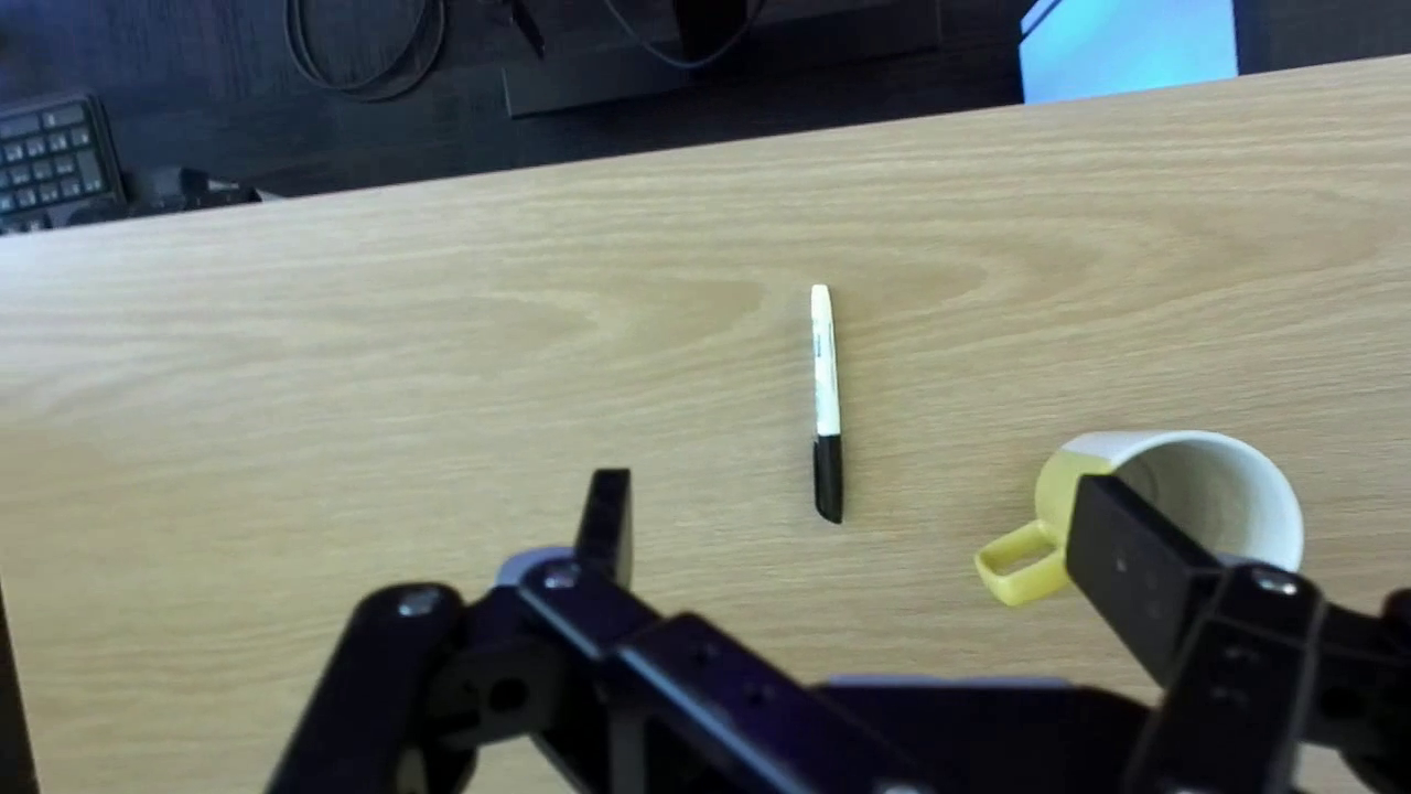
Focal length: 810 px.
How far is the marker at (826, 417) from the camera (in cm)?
47.6
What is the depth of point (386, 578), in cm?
51.1
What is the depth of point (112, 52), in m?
1.27
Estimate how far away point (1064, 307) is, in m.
0.47
